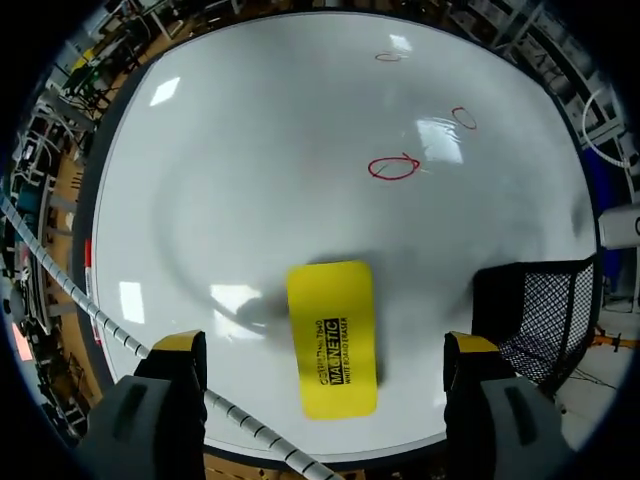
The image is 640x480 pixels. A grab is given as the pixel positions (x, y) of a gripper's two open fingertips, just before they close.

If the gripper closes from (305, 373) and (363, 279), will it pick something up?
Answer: No

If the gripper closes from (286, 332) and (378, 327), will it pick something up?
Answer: Yes

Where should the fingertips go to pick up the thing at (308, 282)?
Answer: [[282, 346], [384, 335]]

